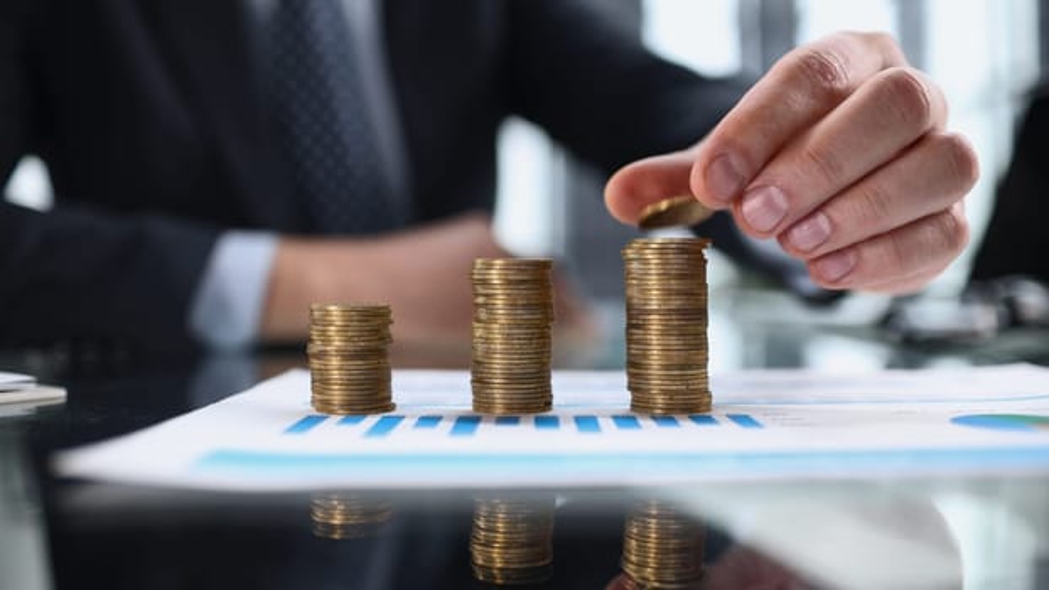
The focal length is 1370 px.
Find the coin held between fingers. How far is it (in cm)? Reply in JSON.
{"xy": [673, 213], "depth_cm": 38.8}
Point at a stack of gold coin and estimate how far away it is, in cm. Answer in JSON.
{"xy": [667, 326], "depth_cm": 34.6}
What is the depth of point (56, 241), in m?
0.551
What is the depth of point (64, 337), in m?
0.546
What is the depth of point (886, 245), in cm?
39.9
